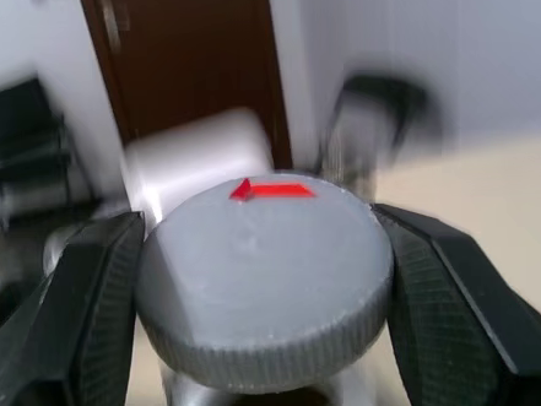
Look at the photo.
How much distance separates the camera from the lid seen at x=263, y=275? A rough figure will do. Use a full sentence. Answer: In this image, the depth of the lid seen at x=263, y=275 is roughly 8 cm.
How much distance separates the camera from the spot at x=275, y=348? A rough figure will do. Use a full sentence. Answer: Along the camera's viewing axis, the spot at x=275, y=348 is 7 cm out.
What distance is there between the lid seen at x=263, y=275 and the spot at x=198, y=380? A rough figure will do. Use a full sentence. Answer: The vector from the lid seen at x=263, y=275 to the spot at x=198, y=380 has a length of 2 cm.
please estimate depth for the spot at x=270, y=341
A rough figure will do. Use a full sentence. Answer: The distance between the lens and the spot at x=270, y=341 is 7 cm.
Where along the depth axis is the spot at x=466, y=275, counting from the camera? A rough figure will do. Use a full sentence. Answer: The spot at x=466, y=275 lies at roughly 7 cm from the camera.
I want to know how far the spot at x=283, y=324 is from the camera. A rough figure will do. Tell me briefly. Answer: The spot at x=283, y=324 sits 8 cm from the camera.
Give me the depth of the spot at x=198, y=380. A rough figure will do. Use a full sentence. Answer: From the viewpoint of this photo, the spot at x=198, y=380 is 8 cm away.
